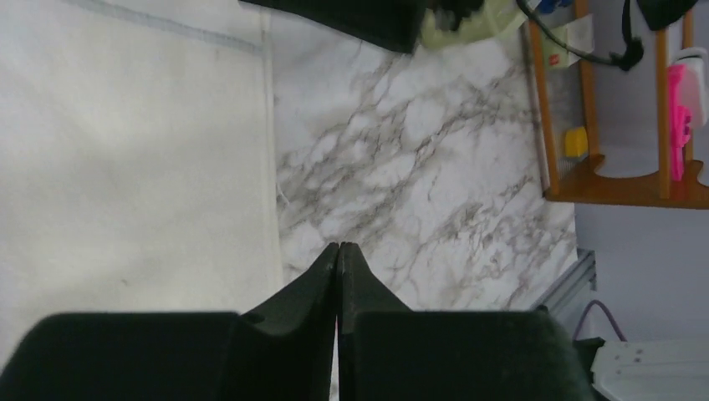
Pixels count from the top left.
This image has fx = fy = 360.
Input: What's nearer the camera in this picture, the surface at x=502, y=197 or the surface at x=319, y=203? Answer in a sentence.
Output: Of the two, the surface at x=502, y=197 and the surface at x=319, y=203, the one nearest the camera is the surface at x=319, y=203.
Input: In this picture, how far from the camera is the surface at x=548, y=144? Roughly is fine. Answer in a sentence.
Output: The surface at x=548, y=144 appears at a camera distance of 55 cm.
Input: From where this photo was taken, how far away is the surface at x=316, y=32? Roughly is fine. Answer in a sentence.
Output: The depth of the surface at x=316, y=32 is 30 cm.
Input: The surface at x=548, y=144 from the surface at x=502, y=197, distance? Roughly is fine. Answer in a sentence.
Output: The distance separating the surface at x=548, y=144 and the surface at x=502, y=197 is roughly 13 cm.
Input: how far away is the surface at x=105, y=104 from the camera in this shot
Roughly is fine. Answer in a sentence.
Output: The estimated depth of the surface at x=105, y=104 from the camera is 21 cm.
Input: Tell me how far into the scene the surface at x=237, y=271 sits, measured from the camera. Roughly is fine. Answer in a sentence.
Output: The distance between the lens and the surface at x=237, y=271 is 27 cm.
